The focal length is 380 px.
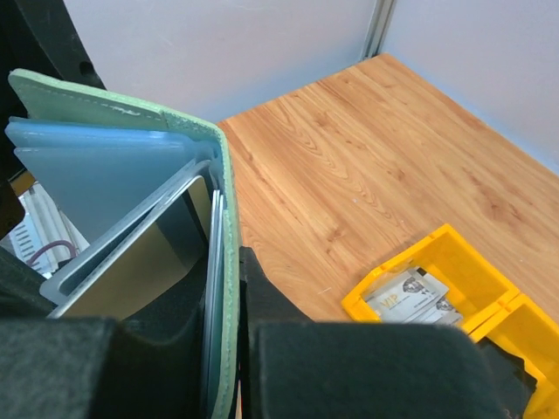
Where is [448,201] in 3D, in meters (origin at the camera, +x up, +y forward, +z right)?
(0.014, 0.661, 0.284)

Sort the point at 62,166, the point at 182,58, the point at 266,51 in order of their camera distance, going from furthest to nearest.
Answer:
1. the point at 266,51
2. the point at 182,58
3. the point at 62,166

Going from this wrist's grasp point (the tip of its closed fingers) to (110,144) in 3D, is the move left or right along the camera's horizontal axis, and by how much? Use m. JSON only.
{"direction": "left", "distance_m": 0.035}

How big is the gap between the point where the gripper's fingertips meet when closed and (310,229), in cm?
46.6

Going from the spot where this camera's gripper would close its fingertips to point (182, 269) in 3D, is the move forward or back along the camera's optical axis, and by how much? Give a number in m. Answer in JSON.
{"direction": "back", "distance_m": 0.028}

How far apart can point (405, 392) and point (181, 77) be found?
2.253 ft

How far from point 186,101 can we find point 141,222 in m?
0.635

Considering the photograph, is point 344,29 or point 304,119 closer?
point 304,119

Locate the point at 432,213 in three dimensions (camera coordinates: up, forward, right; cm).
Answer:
(-0.6, 64.5, 25.1)

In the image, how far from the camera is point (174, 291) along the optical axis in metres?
0.095

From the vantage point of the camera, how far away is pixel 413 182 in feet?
2.228

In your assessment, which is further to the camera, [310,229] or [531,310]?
[310,229]

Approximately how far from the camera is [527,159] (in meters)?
0.730

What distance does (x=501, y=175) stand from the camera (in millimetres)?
704

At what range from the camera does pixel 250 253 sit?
13.8 centimetres

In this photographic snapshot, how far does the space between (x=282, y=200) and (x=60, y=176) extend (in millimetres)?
513

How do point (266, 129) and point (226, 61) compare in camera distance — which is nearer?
point (226, 61)

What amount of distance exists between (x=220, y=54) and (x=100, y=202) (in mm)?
593

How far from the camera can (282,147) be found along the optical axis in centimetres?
70.5

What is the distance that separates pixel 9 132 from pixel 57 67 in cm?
3.0

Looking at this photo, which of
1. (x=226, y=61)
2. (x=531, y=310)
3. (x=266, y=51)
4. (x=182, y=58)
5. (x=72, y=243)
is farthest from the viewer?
(x=266, y=51)

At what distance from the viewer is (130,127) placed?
0.117 metres

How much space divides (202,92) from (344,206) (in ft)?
1.107

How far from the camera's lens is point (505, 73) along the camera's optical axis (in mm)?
714

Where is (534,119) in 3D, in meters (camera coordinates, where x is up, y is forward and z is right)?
(0.162, 0.710, 0.454)

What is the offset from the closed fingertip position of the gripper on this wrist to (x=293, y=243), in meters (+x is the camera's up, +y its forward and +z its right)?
(-0.034, 0.445, 0.039)

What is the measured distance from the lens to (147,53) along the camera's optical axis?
576 millimetres
